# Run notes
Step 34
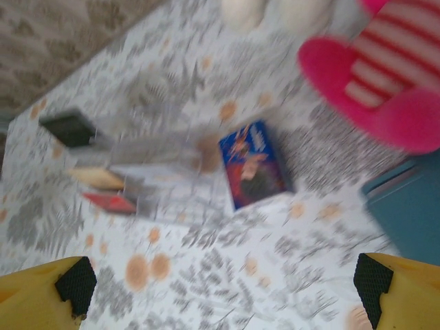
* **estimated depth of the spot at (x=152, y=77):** 39.6cm
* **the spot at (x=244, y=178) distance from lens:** 24.4cm
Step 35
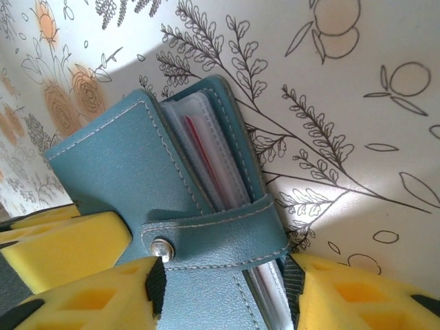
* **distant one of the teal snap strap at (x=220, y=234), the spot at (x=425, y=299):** the teal snap strap at (x=220, y=234)
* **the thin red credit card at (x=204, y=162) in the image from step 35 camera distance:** 8.5cm
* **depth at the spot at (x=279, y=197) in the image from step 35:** 8.9cm
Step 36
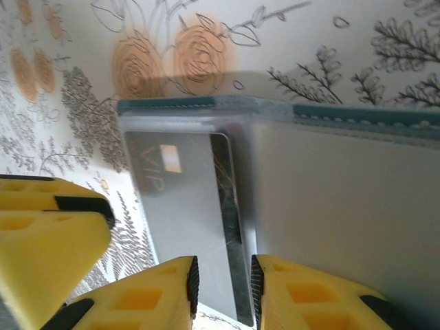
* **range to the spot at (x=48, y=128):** 21.9cm
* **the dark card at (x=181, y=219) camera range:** 11.7cm
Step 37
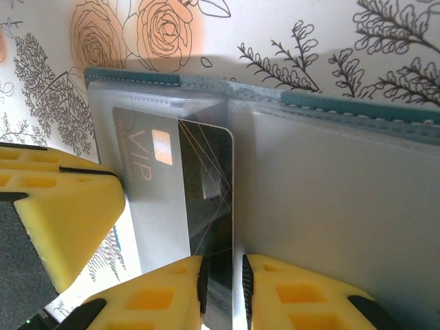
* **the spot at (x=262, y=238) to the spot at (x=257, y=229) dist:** 0.3cm
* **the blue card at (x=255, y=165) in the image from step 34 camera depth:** 24.0cm
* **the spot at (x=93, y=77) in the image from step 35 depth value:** 12.4cm
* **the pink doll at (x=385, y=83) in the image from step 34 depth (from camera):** 17.0cm
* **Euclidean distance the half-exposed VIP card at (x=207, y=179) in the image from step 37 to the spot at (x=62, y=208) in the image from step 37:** 4.6cm
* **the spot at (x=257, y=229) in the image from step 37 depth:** 8.1cm
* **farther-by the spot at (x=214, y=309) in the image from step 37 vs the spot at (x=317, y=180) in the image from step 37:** 3.8cm
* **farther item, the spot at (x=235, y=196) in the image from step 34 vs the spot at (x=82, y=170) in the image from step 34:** the spot at (x=82, y=170) in the image from step 34
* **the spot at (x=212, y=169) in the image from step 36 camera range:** 9.5cm
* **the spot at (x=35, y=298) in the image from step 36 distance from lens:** 8.5cm
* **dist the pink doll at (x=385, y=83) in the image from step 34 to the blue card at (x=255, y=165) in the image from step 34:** 11.5cm
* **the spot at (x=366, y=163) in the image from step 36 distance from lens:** 6.8cm
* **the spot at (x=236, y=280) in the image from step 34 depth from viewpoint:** 25.8cm
